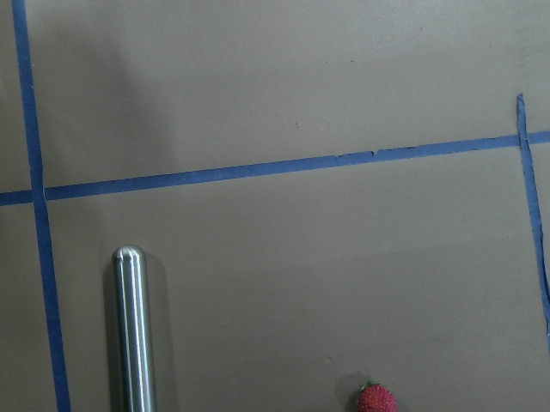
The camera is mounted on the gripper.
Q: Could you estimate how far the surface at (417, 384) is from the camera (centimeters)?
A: ~32.5 cm
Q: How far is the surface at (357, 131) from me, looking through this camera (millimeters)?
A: ~329 mm
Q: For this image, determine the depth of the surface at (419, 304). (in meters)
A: ~0.328 m
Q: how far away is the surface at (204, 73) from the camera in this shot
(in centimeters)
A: ~31.8 cm
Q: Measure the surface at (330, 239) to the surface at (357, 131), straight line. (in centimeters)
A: ~9.2 cm
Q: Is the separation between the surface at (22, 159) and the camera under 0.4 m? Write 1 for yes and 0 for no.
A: 1
